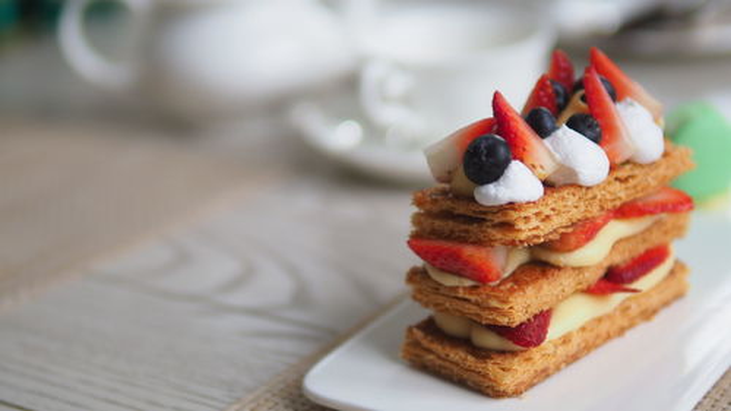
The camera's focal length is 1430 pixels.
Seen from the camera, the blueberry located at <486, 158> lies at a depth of 0.402 m.
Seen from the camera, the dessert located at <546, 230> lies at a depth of 0.413 m.
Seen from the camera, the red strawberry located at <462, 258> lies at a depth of 0.413 m.
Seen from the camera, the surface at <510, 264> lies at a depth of 0.424 m.
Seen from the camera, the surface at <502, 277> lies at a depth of 0.418 m.
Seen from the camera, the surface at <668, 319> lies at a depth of 0.455 m.
